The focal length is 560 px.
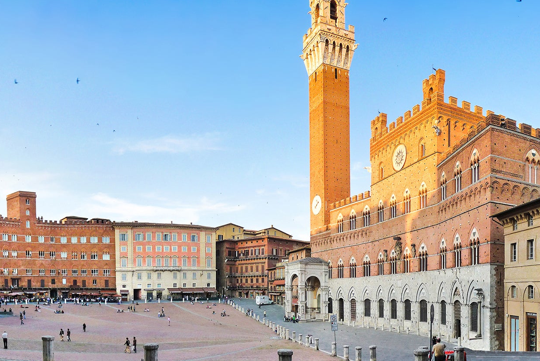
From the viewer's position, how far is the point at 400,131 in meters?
50.6

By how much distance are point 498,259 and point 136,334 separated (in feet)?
95.7

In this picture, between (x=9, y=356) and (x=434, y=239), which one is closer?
(x=9, y=356)

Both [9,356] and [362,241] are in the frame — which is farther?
[362,241]

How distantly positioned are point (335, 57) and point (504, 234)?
134 ft

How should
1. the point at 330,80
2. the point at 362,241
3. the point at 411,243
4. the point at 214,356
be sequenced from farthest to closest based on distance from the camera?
the point at 330,80 > the point at 362,241 > the point at 411,243 > the point at 214,356

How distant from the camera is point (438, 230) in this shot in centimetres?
4167

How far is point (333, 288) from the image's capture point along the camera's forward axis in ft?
205

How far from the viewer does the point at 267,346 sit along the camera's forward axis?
37.9 m

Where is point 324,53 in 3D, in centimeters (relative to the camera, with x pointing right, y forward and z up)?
(666, 6759, 1539)

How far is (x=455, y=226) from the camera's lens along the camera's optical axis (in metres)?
38.6

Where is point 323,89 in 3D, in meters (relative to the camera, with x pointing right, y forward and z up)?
(6.39, 66.99, 10.90)

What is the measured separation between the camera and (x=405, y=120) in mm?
49923

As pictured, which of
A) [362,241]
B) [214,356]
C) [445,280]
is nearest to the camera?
[214,356]

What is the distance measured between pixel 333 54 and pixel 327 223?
20.6 metres

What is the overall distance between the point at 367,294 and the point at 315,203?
16.6 meters

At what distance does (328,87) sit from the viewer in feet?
221

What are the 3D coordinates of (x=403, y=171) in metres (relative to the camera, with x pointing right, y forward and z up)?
(11.75, 49.17, 0.75)

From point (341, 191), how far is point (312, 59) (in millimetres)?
17087

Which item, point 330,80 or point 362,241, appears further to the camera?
point 330,80

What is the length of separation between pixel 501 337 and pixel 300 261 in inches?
1334

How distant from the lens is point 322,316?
64.1 meters

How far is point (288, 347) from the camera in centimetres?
3782
